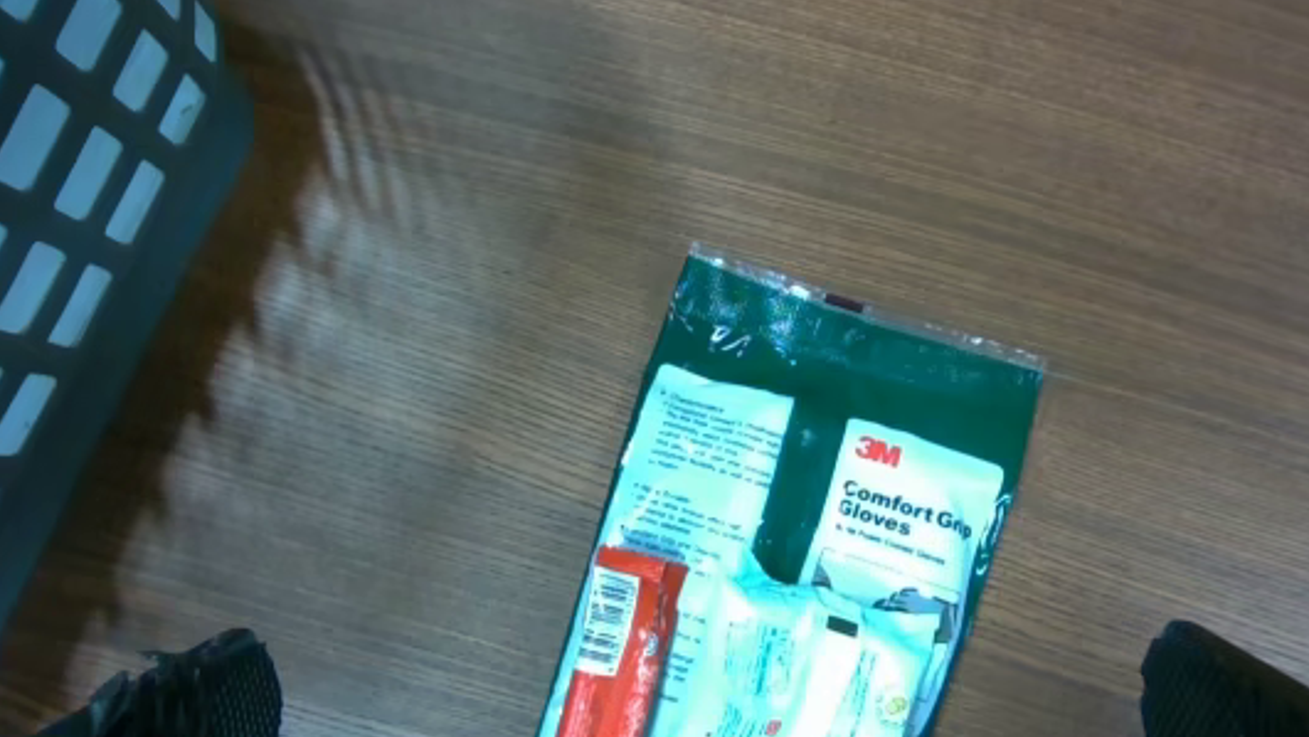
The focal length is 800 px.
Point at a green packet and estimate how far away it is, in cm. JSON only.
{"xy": [834, 422], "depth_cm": 29.7}
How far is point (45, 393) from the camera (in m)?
0.244
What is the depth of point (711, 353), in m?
0.303
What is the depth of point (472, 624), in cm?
28.4
